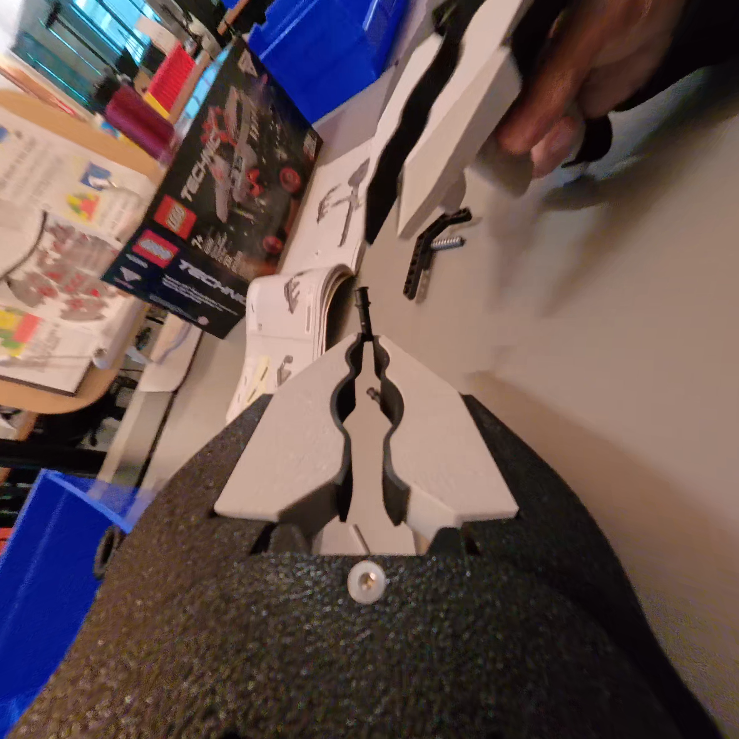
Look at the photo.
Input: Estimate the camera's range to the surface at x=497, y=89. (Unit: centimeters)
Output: Maybe 10.6 centimeters.
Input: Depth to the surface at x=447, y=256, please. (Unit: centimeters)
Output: Approximately 24.2 centimeters.
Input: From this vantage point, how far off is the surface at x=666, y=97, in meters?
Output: The surface at x=666, y=97 sits about 0.185 meters away.
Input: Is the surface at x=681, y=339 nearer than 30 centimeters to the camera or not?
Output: yes
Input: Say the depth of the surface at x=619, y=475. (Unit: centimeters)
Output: 13.8 centimeters.
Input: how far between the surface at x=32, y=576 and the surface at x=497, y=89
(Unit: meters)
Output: Looks like 0.522 meters.
